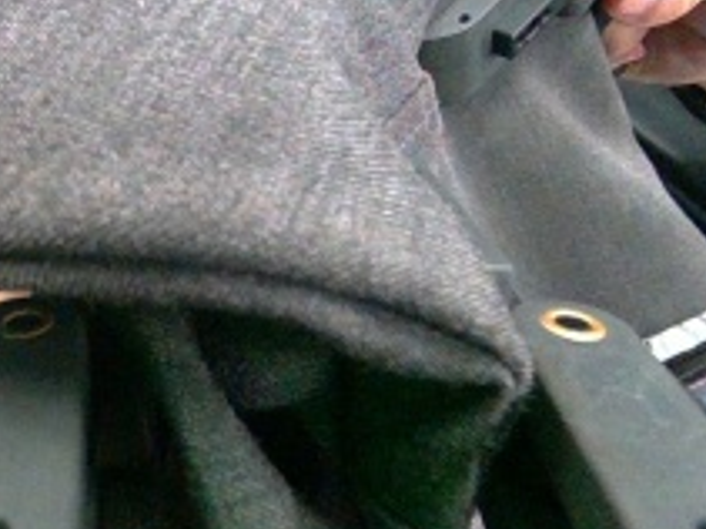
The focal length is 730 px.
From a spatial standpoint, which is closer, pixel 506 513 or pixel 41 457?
pixel 41 457

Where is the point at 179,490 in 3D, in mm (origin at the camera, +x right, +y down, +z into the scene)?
(-19, 25, 78)

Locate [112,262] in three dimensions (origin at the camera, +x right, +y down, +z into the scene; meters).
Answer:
(-0.021, 0.000, 0.062)

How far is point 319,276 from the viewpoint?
2.50 inches

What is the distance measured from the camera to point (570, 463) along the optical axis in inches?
2.62

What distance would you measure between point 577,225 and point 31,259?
157mm

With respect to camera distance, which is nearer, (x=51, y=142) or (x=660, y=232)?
(x=51, y=142)

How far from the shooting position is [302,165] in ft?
0.216

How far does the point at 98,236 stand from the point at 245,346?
0.081ft

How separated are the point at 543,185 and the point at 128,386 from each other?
141 millimetres

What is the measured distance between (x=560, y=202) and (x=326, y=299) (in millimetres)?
141

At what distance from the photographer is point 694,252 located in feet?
0.660

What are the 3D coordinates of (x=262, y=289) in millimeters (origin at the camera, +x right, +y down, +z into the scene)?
(-8, 2, 64)

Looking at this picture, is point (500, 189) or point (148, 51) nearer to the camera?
point (148, 51)

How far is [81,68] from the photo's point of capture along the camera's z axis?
0.063m

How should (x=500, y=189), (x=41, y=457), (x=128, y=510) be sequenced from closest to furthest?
(x=41, y=457), (x=128, y=510), (x=500, y=189)

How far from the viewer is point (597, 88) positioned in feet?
0.669

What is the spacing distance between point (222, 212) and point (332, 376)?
29 millimetres

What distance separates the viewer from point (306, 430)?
8.5 cm

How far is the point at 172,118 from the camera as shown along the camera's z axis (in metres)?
0.064

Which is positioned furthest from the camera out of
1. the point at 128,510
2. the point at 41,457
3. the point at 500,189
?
the point at 500,189

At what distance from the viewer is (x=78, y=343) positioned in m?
0.071

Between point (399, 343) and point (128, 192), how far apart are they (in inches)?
1.08
